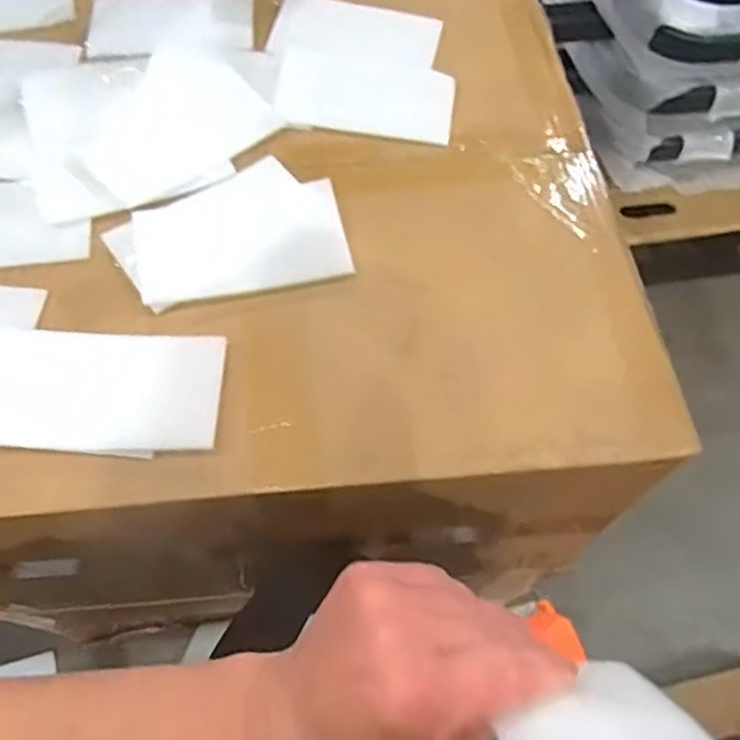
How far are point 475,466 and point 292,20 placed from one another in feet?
1.447

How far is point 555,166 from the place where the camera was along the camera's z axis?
55.5 centimetres

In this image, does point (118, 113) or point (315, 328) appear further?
point (118, 113)

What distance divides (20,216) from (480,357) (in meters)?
0.347

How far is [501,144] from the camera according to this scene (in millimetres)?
563

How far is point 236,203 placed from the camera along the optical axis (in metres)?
0.506

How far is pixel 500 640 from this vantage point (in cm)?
24.4

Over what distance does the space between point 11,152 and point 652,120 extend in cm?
88.8

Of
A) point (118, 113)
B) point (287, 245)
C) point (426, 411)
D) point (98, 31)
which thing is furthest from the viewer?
point (98, 31)

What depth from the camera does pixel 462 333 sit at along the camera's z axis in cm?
46.6

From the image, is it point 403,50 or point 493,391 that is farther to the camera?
point 403,50

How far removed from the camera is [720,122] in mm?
1078

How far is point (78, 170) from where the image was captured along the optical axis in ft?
1.715

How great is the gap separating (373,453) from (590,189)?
0.917 feet

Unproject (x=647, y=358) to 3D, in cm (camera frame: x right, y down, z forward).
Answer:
(17.7, -0.7, 45.7)

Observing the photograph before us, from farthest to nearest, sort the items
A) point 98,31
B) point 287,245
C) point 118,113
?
point 98,31 > point 118,113 > point 287,245

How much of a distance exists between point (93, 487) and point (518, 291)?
0.303 m

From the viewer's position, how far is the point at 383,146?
56.3 cm

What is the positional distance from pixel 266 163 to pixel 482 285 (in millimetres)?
190

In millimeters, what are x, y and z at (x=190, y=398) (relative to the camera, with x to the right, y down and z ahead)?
(-111, 18, 425)

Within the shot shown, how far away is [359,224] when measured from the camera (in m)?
0.509

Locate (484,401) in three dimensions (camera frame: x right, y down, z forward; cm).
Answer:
(7.2, 2.0, 44.5)
